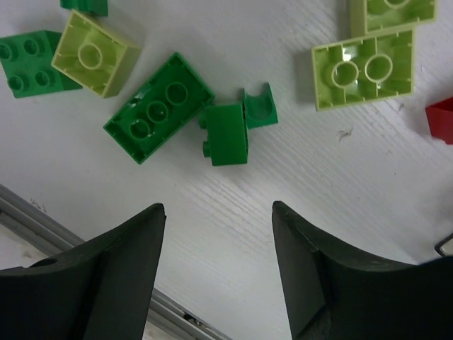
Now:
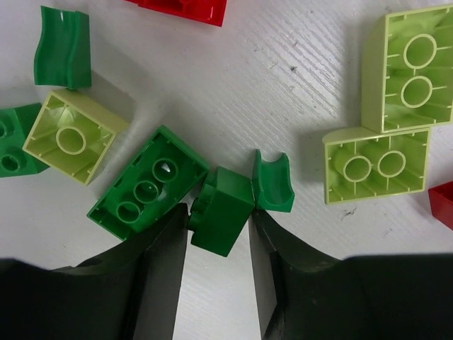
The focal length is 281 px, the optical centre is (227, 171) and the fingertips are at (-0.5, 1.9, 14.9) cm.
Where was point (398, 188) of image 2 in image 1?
[387, 93]
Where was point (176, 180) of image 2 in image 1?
[185, 104]
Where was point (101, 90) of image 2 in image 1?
[116, 20]
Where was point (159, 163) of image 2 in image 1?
[172, 86]
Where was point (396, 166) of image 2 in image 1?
[384, 70]
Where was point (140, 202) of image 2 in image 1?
[151, 122]
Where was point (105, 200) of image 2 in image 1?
[120, 116]
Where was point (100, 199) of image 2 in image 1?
[116, 114]
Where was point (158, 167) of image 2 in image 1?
[170, 90]
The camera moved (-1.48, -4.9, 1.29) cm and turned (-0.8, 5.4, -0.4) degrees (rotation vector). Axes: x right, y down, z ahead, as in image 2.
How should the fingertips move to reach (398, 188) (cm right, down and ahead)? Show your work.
Match in image 1: (387, 93)
Lens distortion: small
With the camera's turn undone = (387, 93) rotated by (0.8, -5.4, 0.4) degrees = (355, 94)
Shift in y = 94 - 188 = -94 px
Pixels from centre = 94 - 171 = -77 px
Depth = (focal length · move down - pixels from centre · move ahead) / shift = (281 · (-4.9) - (-77) · 1.29) / (-94) = (-1376.9 - (-99.33)) / (-94) = -1277.57 / (-94) = 13.6 cm
Right of the camera = (x - centre x) · depth / focal length = (398 - 227) · 13.6 / 281 = 8.3 cm
Down from the camera = (y - centre y) · depth / focal length = (188 - 171) · 13.6 / 281 = 0.8 cm
From the fingertips = (right, down, depth) - fingertips = (8.3, 0.8, 13.6) - (-0.5, 1.9, 14.9) = (8.8, -1.1, -1.3) cm
Would the fingertips close on that exact spot? no
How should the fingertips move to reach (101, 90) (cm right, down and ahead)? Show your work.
Match in image 1: (116, 20)
Lens distortion: small
With the camera's turn undone = (116, 20) rotated by (0.8, -5.4, 0.4) degrees = (84, 7)
Shift in y = 7 - 90 = -83 px
Pixels from centre = 7 - 171 = -164 px
Depth = (focal length · move down - pixels from centre · move ahead) / shift = (281 · (-4.9) - (-164) · 1.29) / (-83) = (-1376.9 - (-211.56)) / (-83) = -1165.34 / (-83) = 14.0 cm
Right of the camera = (x - centre x) · depth / focal length = (101 - 227) · 14.0 / 281 = -6.3 cm
Down from the camera = (y - centre y) · depth / focal length = (90 - 171) · 14.0 / 281 = -4.0 cm
From the fingertips = (right, down, depth) - fingertips = (-6.3, -4.0, 14.0) - (-0.5, 1.9, 14.9) = (-5.8, -5.9, -0.9) cm
Would the fingertips close on that exact spot? no
